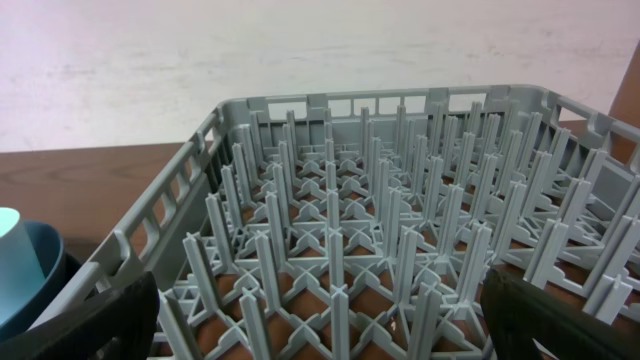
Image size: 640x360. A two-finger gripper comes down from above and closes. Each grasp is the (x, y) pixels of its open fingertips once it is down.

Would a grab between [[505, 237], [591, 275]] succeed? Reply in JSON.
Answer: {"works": true}

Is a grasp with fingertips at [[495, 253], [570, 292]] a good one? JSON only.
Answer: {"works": false, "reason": "misses"}

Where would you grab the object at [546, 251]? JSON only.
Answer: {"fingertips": [[519, 243], [575, 265]]}

